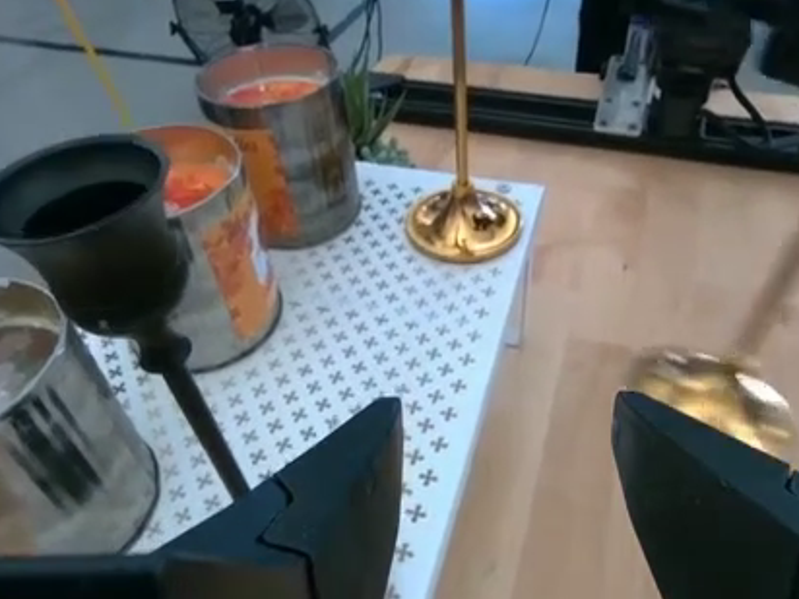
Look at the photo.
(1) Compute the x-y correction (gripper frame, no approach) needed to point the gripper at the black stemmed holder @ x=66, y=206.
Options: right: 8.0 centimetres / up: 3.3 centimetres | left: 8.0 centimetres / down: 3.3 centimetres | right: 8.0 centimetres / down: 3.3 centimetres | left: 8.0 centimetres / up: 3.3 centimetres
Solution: left: 8.0 centimetres / up: 3.3 centimetres
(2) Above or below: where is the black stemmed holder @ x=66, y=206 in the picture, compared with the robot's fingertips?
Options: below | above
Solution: above
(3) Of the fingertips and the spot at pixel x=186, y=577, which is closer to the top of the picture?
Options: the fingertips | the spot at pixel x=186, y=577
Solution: the fingertips
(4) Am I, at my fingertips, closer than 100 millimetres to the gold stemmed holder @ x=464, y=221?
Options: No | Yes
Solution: No
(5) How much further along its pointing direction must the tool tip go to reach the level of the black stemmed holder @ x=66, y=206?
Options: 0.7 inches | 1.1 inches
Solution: 0.7 inches
